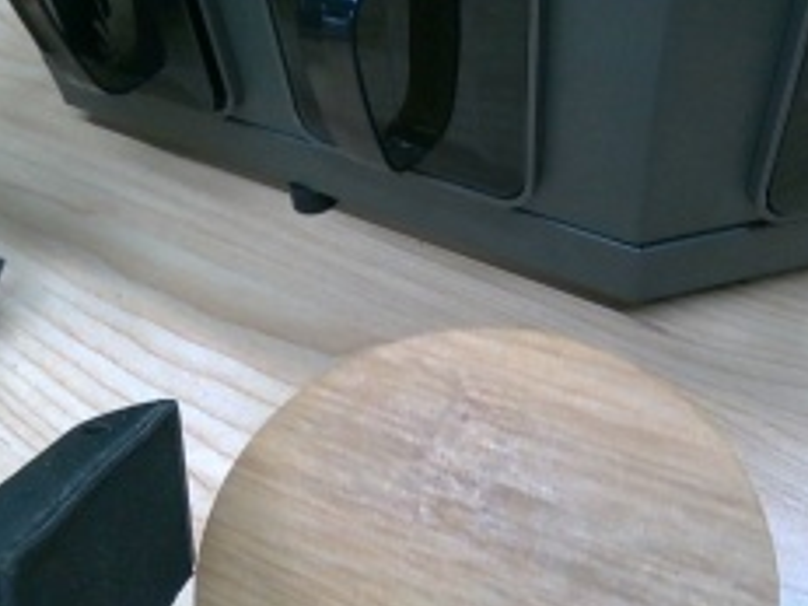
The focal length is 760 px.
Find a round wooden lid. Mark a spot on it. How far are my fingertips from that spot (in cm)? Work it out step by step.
Where the fingertips would meet: at (506, 425), depth ≈ 11.2 cm
Round wooden lid: at (487, 572), depth ≈ 8.8 cm
Forward = object depth - fingertip depth = 8.8 - 11.2 = -2.4 cm
Right of the fingertips ≈ -0.4 cm
Down from the fingertips ≈ 1.5 cm
Total distance = √(forward² + right² + down²) = √((-2.4)² + (-0.4)² + 1.5²) = 2.9 cm
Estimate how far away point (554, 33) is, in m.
0.17
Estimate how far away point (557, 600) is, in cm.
8.5
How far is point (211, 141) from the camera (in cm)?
27.7
